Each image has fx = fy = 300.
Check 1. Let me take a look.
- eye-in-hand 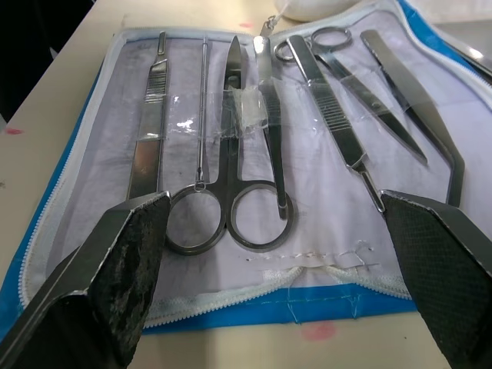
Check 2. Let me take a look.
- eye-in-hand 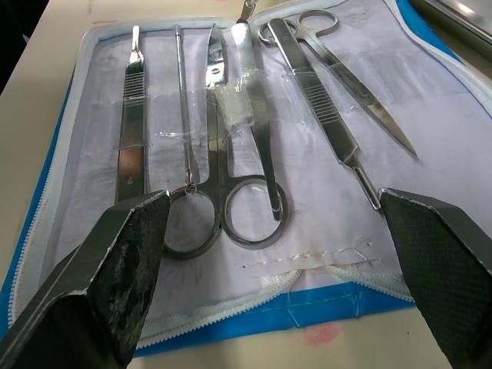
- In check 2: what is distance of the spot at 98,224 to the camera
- ~69 mm
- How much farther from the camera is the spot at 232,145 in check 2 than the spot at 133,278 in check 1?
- 45 mm
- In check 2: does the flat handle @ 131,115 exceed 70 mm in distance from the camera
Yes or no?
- yes
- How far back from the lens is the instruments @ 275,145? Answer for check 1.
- ~113 mm
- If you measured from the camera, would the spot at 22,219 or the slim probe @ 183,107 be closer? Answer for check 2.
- the spot at 22,219
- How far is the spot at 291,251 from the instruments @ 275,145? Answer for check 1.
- ~41 mm
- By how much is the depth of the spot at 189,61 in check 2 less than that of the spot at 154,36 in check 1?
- 24 mm
